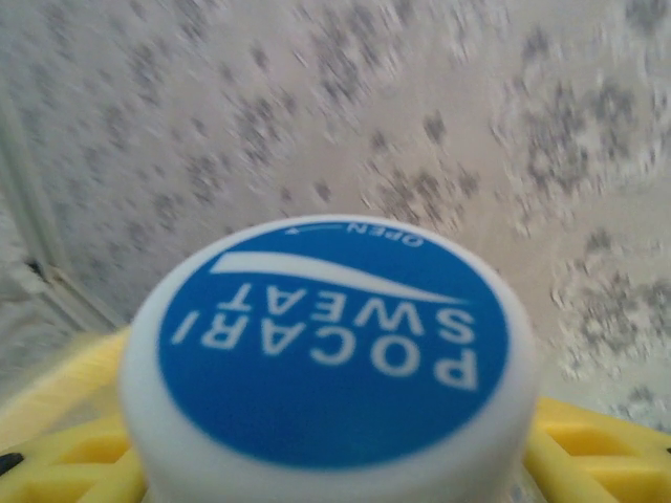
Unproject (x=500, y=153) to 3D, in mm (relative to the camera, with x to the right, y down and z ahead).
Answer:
(74, -45, 185)

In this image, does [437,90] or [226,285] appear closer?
[226,285]

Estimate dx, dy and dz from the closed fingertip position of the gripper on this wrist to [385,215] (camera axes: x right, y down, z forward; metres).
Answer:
(0.027, -0.057, 0.147)

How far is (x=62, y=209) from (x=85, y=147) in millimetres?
173

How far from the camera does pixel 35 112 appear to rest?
0.452 meters

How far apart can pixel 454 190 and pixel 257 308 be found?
16.6cm

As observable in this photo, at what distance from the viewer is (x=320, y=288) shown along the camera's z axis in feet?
0.217

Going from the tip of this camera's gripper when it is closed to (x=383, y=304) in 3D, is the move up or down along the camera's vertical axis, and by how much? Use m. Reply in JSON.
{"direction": "up", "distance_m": 0.027}

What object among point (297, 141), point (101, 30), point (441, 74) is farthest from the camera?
point (101, 30)

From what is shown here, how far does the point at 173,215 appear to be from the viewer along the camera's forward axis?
384 millimetres

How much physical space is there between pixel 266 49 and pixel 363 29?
66mm

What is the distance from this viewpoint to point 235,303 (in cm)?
6.4

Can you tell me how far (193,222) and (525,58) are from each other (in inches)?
11.68

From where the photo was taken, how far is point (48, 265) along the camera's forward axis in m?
0.635

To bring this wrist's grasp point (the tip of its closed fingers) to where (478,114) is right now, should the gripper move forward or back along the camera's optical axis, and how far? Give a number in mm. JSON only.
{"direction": "forward", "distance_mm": 89}

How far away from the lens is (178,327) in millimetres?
62

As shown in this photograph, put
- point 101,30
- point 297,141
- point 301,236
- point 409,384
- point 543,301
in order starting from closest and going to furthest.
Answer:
point 409,384, point 301,236, point 543,301, point 297,141, point 101,30

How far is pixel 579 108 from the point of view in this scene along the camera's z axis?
0.159 meters

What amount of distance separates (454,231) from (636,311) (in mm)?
89

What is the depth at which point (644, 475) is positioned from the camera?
0.055m

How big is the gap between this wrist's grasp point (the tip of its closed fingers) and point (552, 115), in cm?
14.5

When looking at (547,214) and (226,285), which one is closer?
(226,285)

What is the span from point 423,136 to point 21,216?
624mm

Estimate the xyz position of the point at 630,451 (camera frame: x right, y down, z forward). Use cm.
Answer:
(4.4, 3.0, 6.1)

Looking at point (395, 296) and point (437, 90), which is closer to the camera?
point (395, 296)

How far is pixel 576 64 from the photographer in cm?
15.3

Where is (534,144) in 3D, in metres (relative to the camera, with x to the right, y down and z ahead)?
(0.085, -0.046, 0.175)
